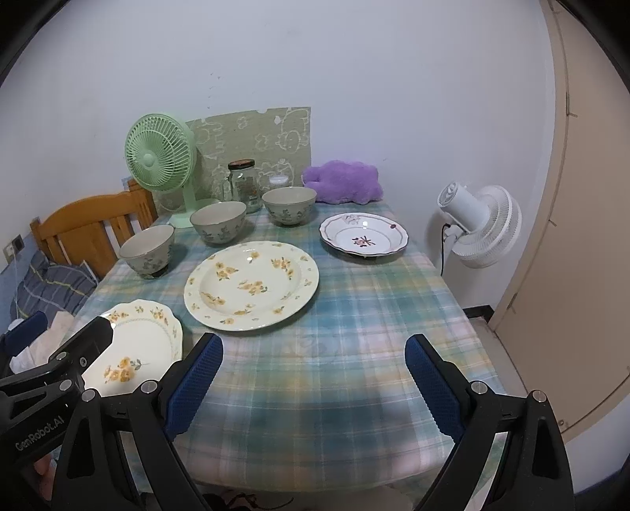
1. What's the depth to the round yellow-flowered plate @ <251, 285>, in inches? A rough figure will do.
15
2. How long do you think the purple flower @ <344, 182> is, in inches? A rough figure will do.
9
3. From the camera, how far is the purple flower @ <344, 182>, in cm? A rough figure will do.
64
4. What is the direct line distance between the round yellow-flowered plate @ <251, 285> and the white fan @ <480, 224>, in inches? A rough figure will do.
26
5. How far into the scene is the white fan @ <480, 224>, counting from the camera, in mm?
594
